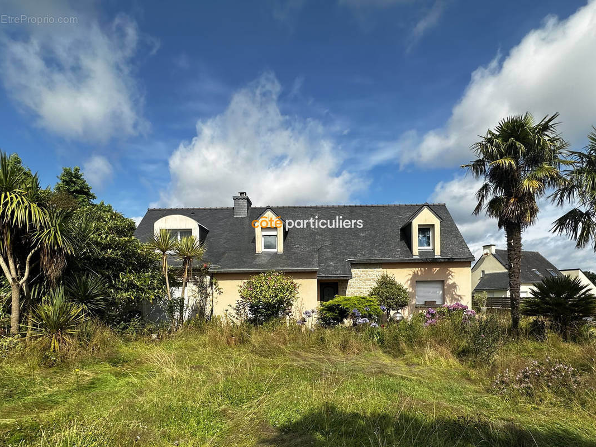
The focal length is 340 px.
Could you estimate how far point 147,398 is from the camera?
543 centimetres

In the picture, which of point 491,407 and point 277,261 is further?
point 277,261

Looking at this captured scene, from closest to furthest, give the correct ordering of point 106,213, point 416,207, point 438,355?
point 438,355 < point 106,213 < point 416,207

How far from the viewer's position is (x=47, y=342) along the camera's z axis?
7698 millimetres

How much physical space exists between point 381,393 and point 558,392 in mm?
2910

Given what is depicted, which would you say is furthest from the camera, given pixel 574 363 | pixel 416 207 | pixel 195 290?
pixel 416 207

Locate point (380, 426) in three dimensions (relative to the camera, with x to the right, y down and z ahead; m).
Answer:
(1.10, 2.70, 4.51)

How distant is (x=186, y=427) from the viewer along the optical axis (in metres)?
4.48

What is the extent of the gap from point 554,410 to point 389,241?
42.9 feet

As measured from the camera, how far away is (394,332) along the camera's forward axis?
9.82 m

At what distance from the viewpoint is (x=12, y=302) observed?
27.2ft

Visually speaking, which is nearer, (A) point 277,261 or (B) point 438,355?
(B) point 438,355

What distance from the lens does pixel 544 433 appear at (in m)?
4.30

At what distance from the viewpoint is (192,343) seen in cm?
991

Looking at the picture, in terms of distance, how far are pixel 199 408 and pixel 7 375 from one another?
4.48 meters

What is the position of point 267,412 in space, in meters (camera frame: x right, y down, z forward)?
(-0.44, 2.76, 5.01)

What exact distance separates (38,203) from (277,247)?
10.2 meters

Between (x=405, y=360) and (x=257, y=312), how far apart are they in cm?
620

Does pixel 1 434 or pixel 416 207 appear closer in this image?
pixel 1 434

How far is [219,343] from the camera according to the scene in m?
9.64

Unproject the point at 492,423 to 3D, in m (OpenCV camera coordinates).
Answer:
(2.59, 2.66, 4.48)

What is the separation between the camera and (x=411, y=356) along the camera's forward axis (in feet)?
28.3

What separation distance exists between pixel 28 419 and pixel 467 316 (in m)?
9.85
